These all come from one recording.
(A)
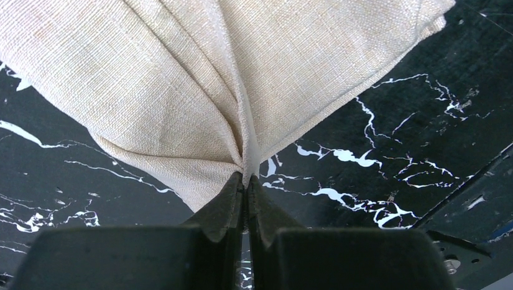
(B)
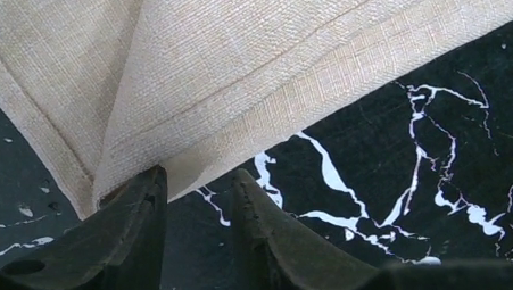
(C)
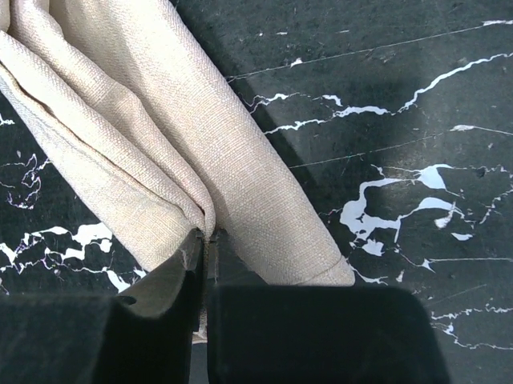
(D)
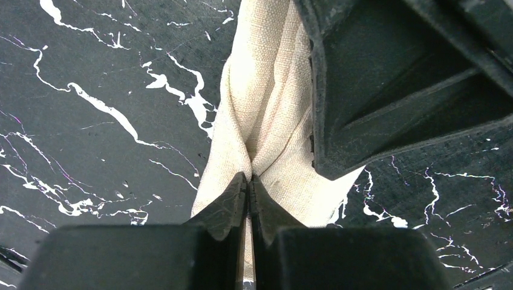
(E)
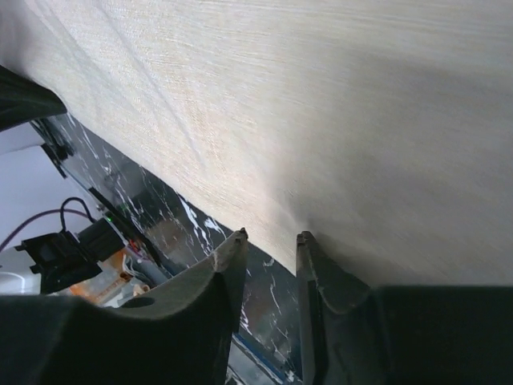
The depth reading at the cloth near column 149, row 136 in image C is 14.2 centimetres.
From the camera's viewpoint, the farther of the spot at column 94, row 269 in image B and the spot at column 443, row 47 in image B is the spot at column 443, row 47 in image B.
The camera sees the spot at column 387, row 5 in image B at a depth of 16.1 centimetres.
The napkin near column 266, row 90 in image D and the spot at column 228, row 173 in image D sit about 5.0 centimetres from each other.
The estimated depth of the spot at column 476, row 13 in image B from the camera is 16.9 centimetres.
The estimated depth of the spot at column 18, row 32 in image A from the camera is 11.2 centimetres.
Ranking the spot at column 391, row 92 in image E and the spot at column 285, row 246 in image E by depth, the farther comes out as the spot at column 285, row 246 in image E.
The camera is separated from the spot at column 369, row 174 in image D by 16.7 centimetres.
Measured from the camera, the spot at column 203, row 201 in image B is 19.4 centimetres away.
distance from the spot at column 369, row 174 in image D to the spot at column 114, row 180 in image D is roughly 17.3 centimetres
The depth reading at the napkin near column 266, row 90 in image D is 13.4 centimetres.
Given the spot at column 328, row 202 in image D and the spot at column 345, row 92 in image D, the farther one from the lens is the spot at column 328, row 202 in image D.
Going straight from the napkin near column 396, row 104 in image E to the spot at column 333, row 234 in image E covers 6.7 centimetres.
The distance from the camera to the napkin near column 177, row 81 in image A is 12.7 centimetres.
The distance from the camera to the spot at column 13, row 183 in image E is 74.2 centimetres.
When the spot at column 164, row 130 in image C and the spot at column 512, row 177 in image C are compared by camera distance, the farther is the spot at column 164, row 130 in image C.
